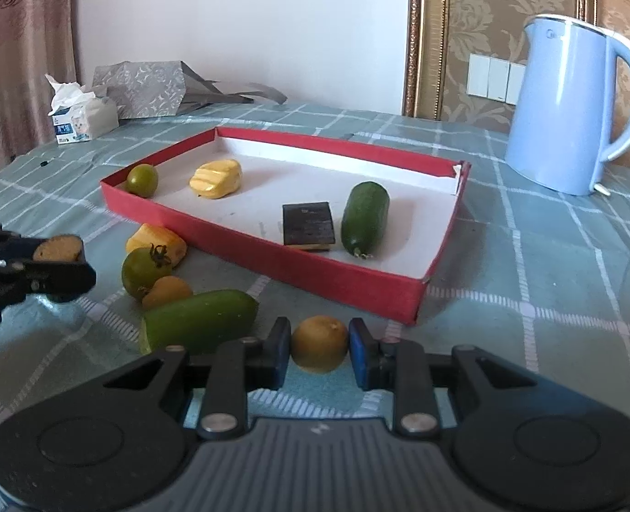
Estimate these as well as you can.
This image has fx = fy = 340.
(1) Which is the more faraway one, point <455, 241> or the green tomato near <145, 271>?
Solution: point <455, 241>
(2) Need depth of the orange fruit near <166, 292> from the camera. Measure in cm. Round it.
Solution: around 18 cm
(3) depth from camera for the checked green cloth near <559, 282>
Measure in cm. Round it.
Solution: around 22 cm
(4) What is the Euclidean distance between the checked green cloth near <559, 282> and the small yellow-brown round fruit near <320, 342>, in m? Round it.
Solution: around 0.21 m
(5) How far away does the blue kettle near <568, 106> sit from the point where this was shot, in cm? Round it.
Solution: around 31 cm
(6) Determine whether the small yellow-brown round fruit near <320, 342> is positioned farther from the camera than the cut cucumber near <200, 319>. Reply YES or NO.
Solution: NO
